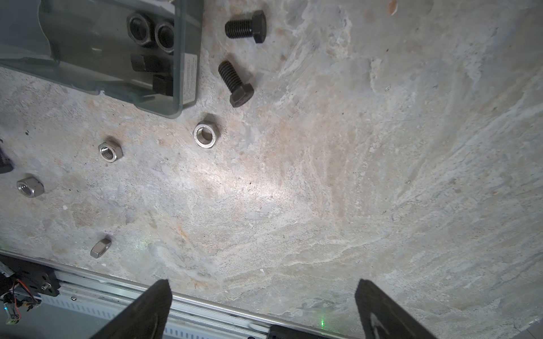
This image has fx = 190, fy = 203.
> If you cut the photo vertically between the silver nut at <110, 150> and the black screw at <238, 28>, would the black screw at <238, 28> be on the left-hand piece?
No.
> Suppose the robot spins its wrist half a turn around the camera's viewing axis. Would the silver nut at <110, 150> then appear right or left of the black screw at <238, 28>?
Right.
